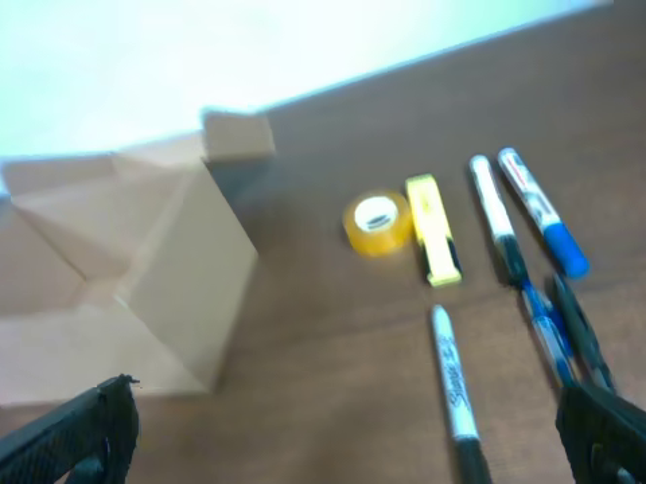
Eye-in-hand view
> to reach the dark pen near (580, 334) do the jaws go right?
Yes.
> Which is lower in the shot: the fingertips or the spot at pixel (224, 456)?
The spot at pixel (224, 456).
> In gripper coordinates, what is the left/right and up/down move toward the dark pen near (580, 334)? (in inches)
Right 5in, down 3in.
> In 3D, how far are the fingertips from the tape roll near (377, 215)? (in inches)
Approximately 11in.
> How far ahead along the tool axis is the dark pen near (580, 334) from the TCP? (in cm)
Approximately 13cm.
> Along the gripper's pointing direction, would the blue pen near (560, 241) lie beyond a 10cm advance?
Yes.
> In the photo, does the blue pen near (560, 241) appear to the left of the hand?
No.
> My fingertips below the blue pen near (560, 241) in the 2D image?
Yes.
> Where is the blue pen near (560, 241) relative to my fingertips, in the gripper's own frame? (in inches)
Right 5in, down 2in, forward 7in.
